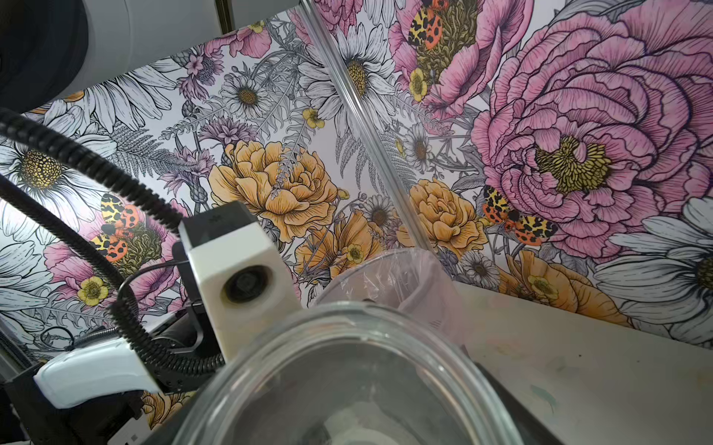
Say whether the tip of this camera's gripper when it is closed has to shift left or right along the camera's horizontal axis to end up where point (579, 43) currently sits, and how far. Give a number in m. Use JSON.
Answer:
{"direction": "right", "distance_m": 0.298}

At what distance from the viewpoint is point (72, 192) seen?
0.565m

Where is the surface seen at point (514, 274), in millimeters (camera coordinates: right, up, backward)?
(406, -98, -614)

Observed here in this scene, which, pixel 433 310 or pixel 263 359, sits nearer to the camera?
pixel 263 359

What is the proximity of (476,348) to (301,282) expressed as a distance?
1.588ft

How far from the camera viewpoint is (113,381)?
0.274 m

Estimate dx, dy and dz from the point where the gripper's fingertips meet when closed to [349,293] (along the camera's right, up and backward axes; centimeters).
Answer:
(-0.2, -7.4, -45.0)

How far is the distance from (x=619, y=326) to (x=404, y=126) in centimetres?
59.0

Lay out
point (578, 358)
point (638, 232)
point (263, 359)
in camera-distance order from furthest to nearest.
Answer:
point (578, 358)
point (638, 232)
point (263, 359)

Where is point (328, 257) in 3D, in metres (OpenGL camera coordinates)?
(-0.066, -0.074, -0.780)

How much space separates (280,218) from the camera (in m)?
0.729

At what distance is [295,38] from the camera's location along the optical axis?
0.724m

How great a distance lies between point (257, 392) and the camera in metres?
0.085

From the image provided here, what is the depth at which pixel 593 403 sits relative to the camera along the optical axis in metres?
0.377

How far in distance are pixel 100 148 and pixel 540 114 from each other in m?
0.913

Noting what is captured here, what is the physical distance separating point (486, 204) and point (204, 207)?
0.710 m

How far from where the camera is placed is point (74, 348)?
11.64 inches

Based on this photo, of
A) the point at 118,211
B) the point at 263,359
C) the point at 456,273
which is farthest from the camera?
the point at 456,273

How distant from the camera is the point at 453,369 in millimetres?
75

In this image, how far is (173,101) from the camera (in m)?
0.632

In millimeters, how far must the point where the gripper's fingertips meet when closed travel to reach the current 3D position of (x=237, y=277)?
58

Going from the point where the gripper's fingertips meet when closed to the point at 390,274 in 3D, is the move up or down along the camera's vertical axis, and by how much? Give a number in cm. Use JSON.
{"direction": "down", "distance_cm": 3.4}

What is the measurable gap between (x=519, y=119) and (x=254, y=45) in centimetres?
68.3

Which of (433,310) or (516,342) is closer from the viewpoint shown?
(433,310)

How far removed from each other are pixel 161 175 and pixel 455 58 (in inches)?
28.08

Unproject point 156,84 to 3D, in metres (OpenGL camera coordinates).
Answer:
(-0.481, 0.344, -0.619)

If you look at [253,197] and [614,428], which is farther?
[253,197]
